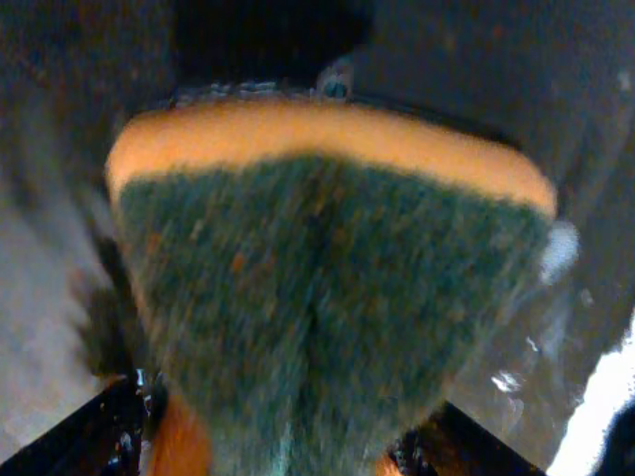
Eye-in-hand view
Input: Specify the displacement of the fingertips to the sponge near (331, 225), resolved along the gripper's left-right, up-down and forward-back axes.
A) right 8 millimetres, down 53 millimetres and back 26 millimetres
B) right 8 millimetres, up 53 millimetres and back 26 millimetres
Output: B
